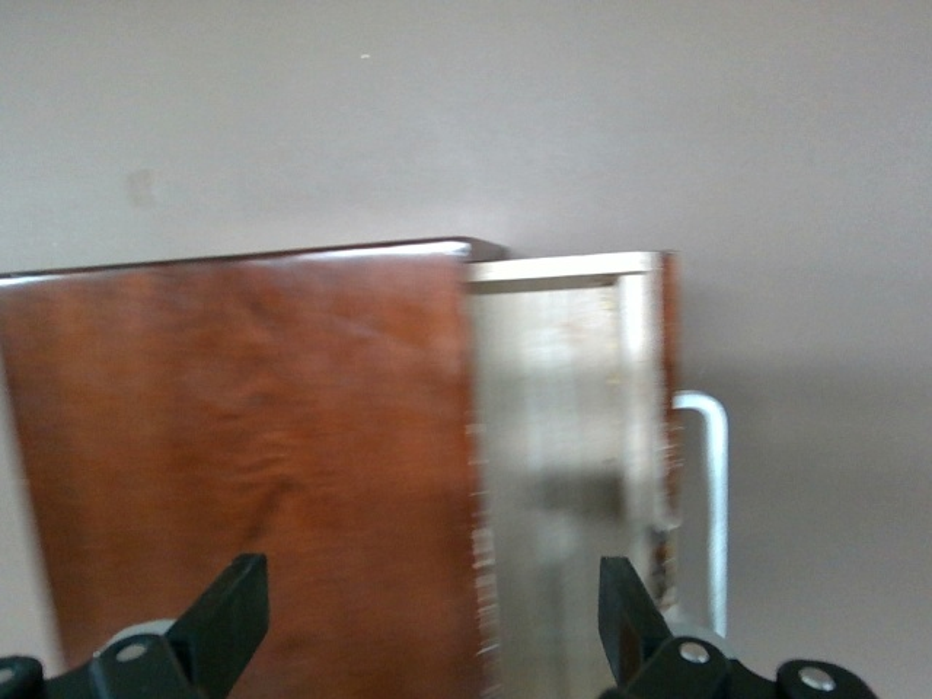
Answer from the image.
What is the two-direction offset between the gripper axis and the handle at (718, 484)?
21.2 cm to the right, 6.8 cm down
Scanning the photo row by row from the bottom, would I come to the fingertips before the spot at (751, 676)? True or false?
false
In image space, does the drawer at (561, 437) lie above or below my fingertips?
above
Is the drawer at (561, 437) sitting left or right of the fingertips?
right
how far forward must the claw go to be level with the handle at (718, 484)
29.0 cm
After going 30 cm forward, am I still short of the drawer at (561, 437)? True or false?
false
